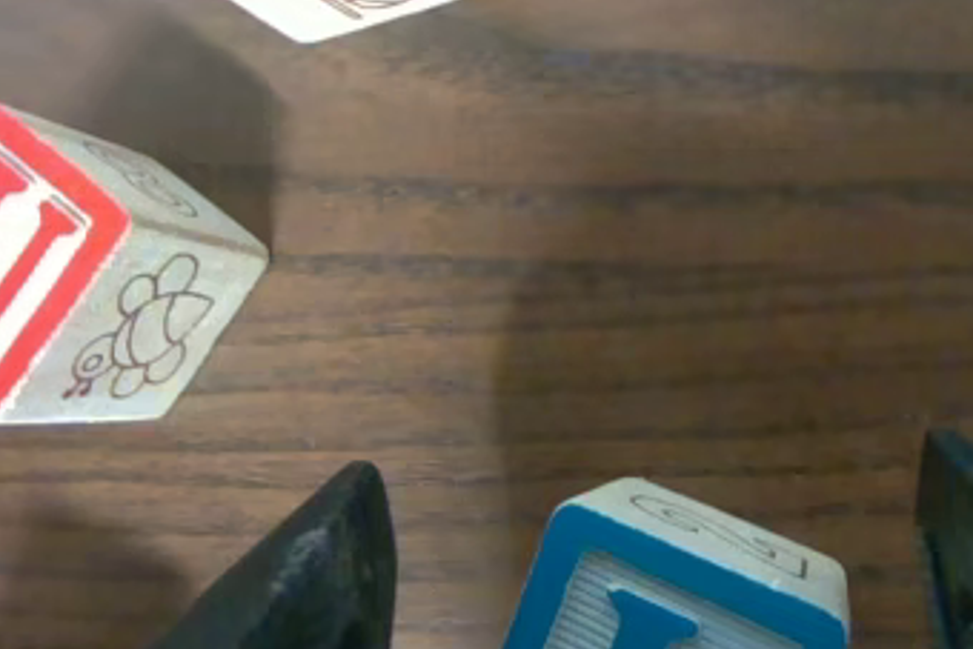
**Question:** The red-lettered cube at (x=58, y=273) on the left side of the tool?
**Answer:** Yes.

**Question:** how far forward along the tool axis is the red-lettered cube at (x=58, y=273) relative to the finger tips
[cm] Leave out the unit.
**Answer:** 2.3

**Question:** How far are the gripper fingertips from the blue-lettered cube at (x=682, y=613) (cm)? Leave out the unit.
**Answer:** 1.1

